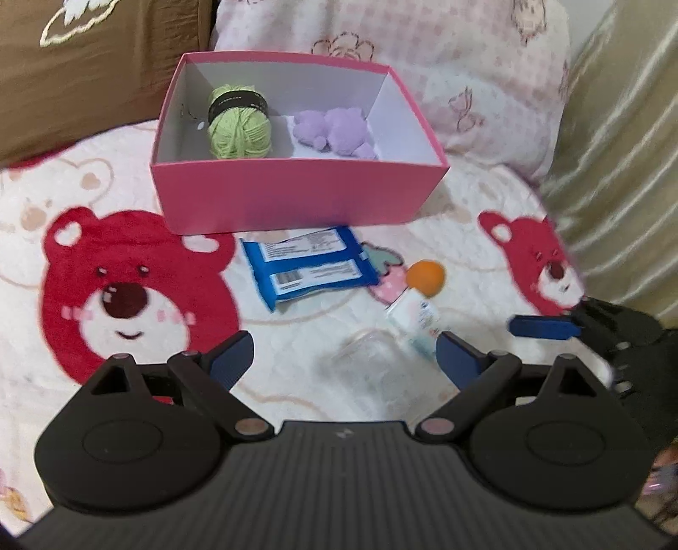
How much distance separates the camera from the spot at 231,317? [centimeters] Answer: 27.6 centimeters
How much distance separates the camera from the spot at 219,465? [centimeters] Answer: 4.7 centimeters
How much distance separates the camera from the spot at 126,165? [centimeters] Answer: 31.2 centimeters
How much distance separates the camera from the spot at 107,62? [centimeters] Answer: 25.9 centimeters
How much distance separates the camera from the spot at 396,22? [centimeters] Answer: 35.0 centimeters
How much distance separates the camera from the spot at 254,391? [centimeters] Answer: 24.7 centimeters
